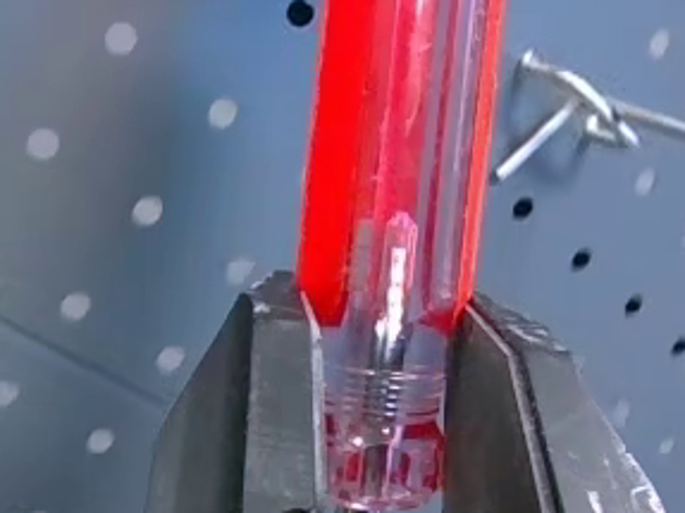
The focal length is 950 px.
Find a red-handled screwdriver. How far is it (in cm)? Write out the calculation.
Position in the image: (404, 146)
Edges: (308, 146), (488, 166)
Size in the image = √((488 - 308)² + (166 - 146)²) = 181 px
Physical size ≈ 2.1 cm
Distance = focal length · physical size / size in the image = 950 · 2.1 / 181 = 11.0 cm
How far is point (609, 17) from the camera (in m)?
0.196
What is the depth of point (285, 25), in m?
0.170
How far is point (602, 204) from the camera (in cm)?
21.4
